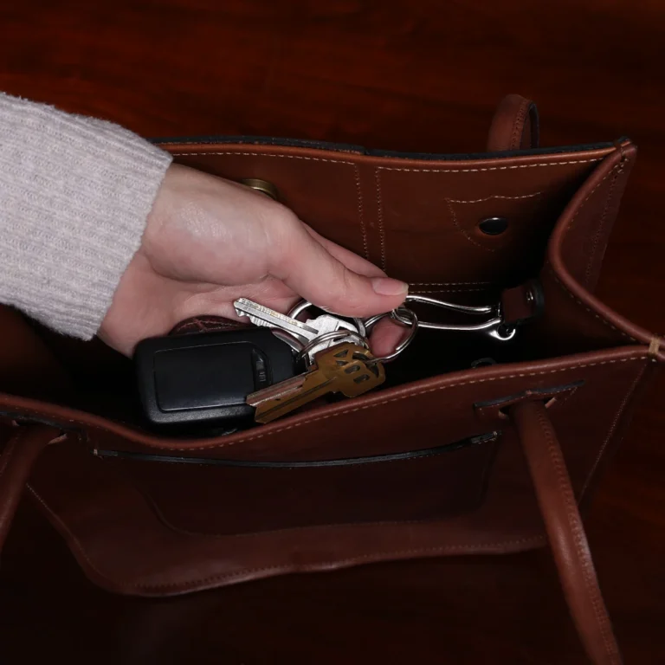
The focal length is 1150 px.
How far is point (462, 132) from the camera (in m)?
0.617
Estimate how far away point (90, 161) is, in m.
0.468
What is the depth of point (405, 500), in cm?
53.0
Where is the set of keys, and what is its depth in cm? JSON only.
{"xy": [280, 361], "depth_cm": 48.9}
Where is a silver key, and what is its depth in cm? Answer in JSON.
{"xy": [274, 319], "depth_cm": 51.2}
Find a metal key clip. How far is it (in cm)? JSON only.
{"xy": [481, 310], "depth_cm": 50.4}
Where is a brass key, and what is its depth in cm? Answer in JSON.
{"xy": [319, 382], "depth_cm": 47.2}
